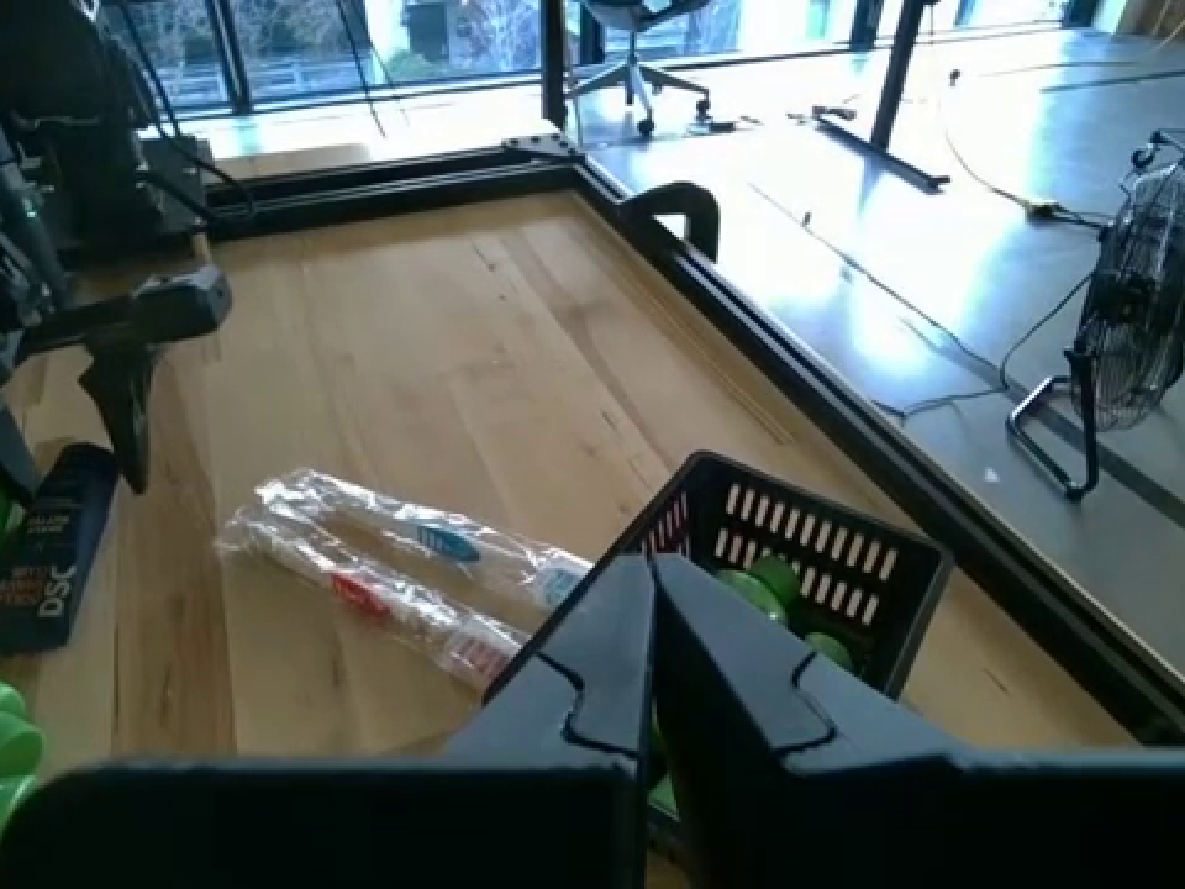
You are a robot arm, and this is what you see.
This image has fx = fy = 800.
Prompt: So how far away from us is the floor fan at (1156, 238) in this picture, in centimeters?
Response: 155.2 centimeters

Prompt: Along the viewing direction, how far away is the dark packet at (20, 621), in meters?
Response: 0.330 meters

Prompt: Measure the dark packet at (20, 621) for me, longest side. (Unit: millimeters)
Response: 102 millimeters

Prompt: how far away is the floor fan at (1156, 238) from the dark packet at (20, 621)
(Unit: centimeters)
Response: 188.3 centimeters

